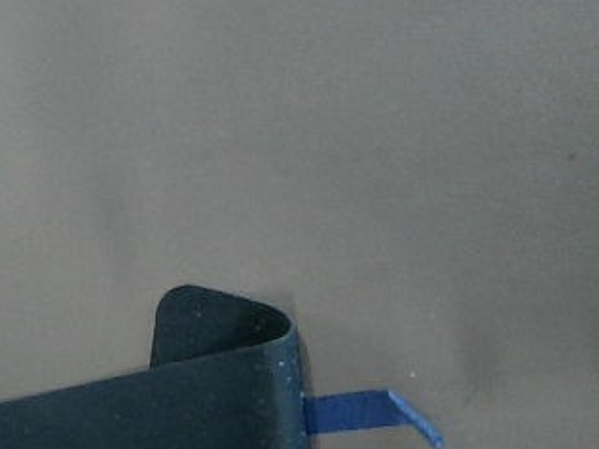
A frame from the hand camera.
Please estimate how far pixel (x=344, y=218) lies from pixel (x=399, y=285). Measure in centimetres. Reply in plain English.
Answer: Just about 2.2cm.
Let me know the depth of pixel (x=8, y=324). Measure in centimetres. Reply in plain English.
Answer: I'd say 27.8cm.
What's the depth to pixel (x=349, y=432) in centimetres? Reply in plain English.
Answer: Somewhere near 24.2cm.
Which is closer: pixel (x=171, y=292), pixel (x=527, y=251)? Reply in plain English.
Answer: Pixel (x=527, y=251), by the look of it.
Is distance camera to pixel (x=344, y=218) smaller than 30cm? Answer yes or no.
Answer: yes
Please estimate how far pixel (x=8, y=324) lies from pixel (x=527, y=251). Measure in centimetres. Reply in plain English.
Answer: Looks like 16.1cm.
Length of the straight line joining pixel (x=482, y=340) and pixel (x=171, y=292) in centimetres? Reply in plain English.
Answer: Around 8.7cm, point to point.
